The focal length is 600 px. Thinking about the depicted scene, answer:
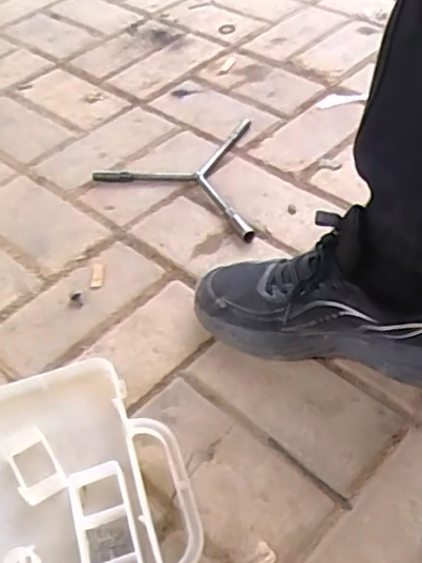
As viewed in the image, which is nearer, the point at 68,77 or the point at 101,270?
the point at 101,270

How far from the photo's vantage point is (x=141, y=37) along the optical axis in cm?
101.9

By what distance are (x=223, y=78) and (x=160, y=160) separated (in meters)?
0.210

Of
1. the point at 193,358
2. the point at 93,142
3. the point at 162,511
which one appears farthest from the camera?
the point at 93,142

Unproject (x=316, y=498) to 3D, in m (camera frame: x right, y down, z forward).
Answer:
(0.085, 0.175, 0.467)

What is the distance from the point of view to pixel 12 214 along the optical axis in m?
0.759

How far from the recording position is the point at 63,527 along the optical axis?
1.527 feet

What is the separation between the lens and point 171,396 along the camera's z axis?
552mm

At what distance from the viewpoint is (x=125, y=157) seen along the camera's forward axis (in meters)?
0.813

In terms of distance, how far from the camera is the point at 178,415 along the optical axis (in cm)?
53.6

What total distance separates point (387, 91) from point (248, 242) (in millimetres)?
259

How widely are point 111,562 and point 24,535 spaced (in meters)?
0.083

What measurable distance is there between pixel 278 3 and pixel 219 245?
60.0 cm

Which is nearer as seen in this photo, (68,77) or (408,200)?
(408,200)

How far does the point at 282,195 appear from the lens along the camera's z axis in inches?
28.54

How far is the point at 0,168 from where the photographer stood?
82.5 centimetres

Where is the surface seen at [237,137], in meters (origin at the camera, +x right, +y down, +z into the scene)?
(0.037, -0.191, 0.811)

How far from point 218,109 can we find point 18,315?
41.2 cm

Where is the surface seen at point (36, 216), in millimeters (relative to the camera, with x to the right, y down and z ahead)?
(-210, -77, 755)

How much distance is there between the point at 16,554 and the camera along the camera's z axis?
45.1cm

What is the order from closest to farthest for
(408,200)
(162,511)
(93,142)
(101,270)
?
1. (408,200)
2. (162,511)
3. (101,270)
4. (93,142)

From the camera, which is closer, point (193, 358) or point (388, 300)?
point (388, 300)

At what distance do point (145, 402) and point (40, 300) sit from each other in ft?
0.598
